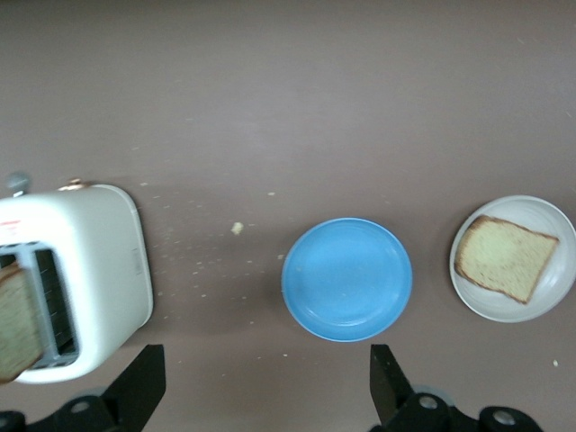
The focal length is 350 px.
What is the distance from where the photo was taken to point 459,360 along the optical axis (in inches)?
22.83

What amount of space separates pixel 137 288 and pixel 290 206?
0.833 feet

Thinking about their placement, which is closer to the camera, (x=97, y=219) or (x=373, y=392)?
(x=373, y=392)

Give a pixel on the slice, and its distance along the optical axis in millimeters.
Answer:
[503, 257], 529 millimeters

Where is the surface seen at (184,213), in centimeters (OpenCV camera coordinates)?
(-16.6, -1.0, 54.0)

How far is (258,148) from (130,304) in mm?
287

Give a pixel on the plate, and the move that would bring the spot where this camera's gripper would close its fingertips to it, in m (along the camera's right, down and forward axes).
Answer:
[542, 301], offset (0.407, 0.067, 0.381)

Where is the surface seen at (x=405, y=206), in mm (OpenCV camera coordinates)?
(178, -21, 541)

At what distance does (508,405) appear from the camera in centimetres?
59.2

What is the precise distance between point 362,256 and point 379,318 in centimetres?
10.5

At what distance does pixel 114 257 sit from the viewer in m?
0.446

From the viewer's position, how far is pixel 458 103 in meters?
0.518

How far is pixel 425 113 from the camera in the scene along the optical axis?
1.708 ft

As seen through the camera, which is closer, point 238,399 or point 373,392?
point 373,392

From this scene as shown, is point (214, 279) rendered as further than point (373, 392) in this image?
Yes

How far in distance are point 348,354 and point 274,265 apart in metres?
0.195

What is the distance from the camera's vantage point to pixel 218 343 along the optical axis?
57.3 centimetres

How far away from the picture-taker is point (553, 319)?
570 millimetres

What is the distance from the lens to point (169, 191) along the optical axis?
0.535 m
